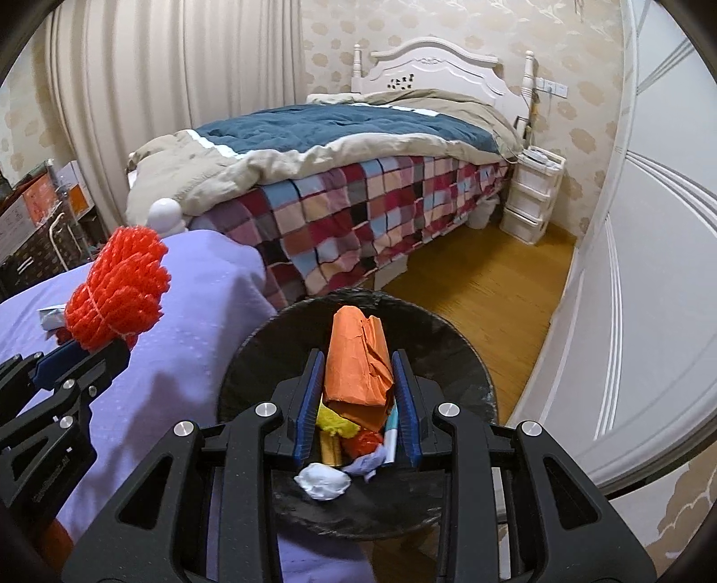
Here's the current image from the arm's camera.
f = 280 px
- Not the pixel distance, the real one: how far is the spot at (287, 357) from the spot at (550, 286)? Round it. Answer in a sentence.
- The spot at (287, 357) and the spot at (550, 286) are 1.40m apart.
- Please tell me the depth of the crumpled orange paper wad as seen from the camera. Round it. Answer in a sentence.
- The picture puts the crumpled orange paper wad at a depth of 0.11m.
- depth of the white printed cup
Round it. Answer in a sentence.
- This image doesn't seem to have a white printed cup in it.
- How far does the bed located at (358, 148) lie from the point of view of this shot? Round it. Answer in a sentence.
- In this image, the depth of the bed located at (358, 148) is roughly 0.60m.
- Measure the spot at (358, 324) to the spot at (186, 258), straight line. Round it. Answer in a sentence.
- Going straight from the spot at (358, 324) to the spot at (186, 258) covers 0.26m.
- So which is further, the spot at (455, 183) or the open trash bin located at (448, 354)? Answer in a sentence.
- Depth comparison of the spot at (455, 183) and the open trash bin located at (448, 354): the farther is the spot at (455, 183).
